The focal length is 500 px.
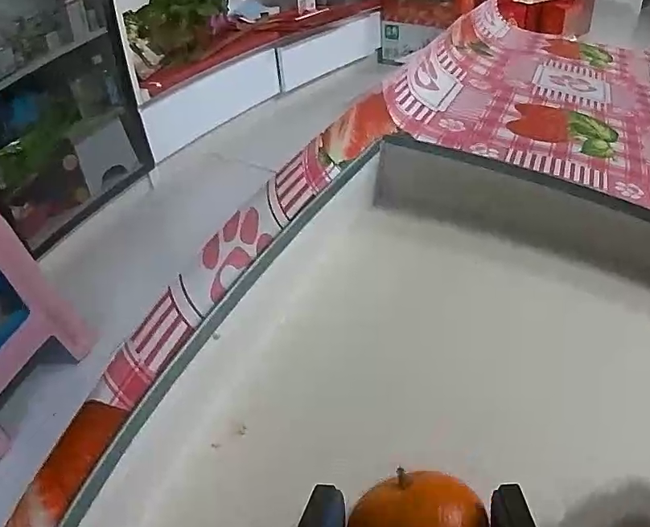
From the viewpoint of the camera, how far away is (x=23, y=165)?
3.653 feet

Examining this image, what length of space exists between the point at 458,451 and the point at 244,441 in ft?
0.24

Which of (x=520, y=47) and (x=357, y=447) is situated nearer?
(x=357, y=447)

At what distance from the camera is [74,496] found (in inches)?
4.73

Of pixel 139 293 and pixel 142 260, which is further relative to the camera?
pixel 142 260

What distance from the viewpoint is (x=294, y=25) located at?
164.4 centimetres

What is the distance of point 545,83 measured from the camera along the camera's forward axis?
41.7cm

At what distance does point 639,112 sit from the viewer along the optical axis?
0.37 metres

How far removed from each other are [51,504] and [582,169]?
0.33 m

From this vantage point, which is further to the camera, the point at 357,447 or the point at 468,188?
the point at 468,188

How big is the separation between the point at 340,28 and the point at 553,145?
5.607ft

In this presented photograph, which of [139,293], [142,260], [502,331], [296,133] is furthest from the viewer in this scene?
[296,133]

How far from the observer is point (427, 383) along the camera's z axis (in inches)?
6.83

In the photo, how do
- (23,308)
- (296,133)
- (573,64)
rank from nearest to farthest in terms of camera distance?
(573,64)
(23,308)
(296,133)

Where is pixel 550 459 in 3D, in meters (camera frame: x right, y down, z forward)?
(0.075, 0.064, 0.143)

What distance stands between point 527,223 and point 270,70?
5.225 ft

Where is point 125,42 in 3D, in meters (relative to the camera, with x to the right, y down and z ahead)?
(-0.556, -0.618, 1.182)

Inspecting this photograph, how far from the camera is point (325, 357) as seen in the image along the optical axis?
0.615 feet

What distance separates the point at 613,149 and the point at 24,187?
1.30m

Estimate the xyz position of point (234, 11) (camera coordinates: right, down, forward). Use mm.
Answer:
(-369, -951, 1675)

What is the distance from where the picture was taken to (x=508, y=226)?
233 mm

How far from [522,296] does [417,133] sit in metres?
0.16

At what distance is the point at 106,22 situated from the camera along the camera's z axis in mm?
1118
